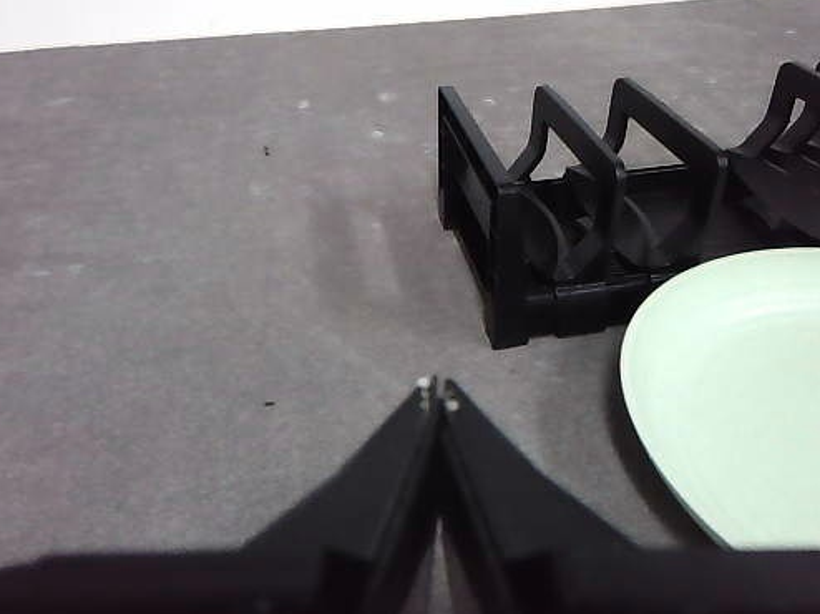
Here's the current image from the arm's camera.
Determine whether the green plate at (815,404) is within 11 centimeters of the end-effector fingertips. Return JSON. Answer: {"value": false}
